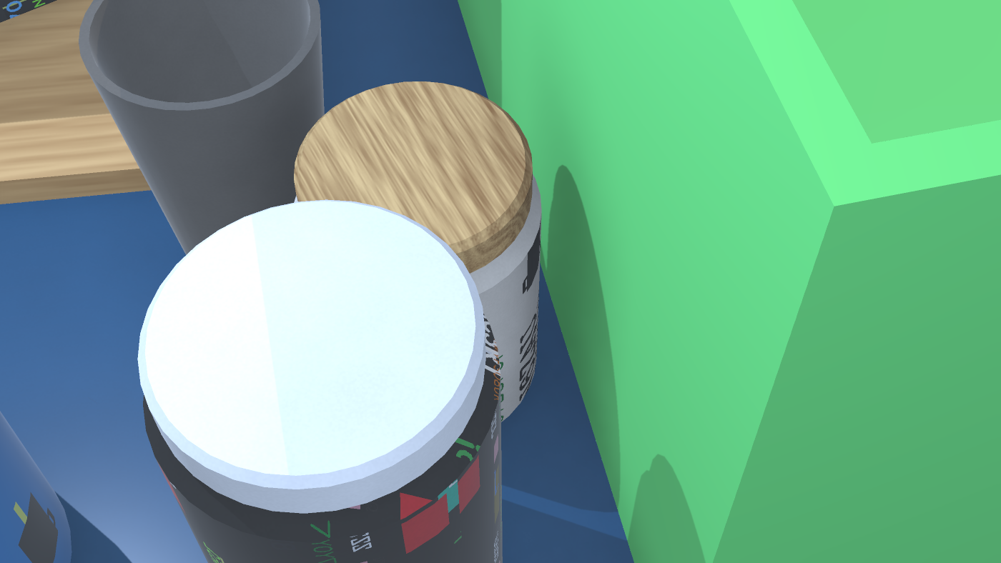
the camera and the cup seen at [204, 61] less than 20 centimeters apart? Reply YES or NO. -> NO
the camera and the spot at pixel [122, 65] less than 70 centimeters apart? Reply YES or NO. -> YES
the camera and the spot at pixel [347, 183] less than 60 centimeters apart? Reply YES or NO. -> YES
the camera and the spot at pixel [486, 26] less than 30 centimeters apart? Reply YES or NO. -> NO
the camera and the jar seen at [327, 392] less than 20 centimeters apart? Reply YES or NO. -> NO
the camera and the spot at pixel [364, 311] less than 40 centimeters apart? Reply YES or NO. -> YES
